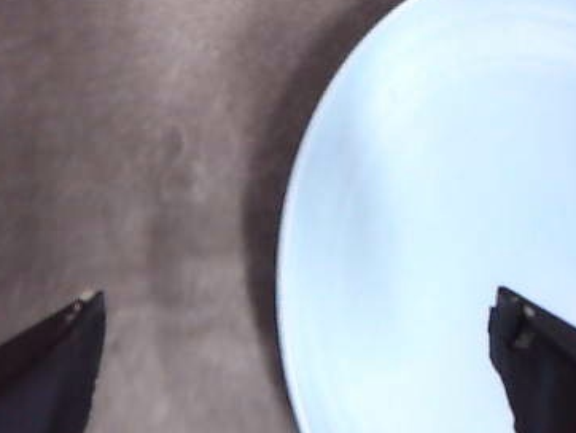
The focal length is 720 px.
The approach depth from the fingertips to the plate seen at (543, 131) is about 0.115 m.
Aligning the TCP with the plate seen at (543, 131) requires a shift to the right.
